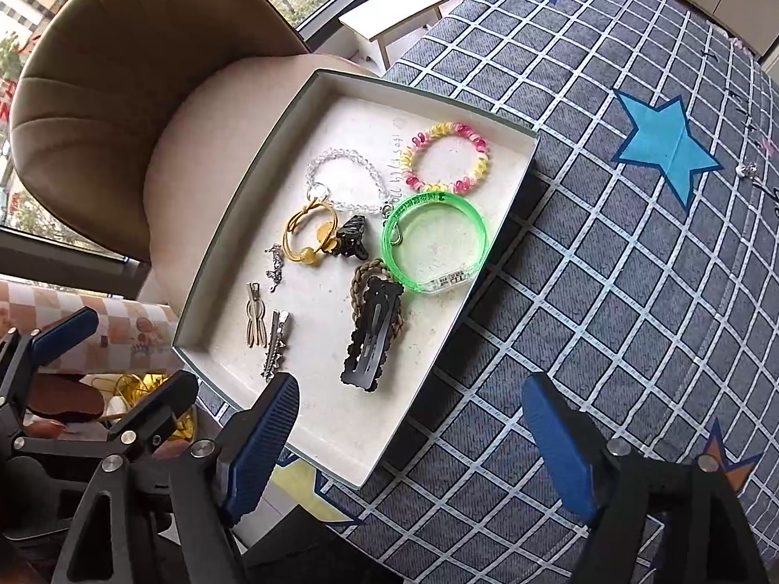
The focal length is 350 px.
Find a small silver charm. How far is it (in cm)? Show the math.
Position in the image: (276, 252)
Edges: (274, 244), (274, 290)
Span in pixels = 290 − 244 = 46 px
Real span ≈ 3.9 cm
Distance = focal length × real span / span in pixels = 350 × 3.9 / 46 = 29.7 cm
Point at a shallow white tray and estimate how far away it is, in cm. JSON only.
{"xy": [344, 428], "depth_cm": 25.5}
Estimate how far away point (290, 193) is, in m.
0.29
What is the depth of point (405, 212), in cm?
26.6
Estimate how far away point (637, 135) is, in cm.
24.3
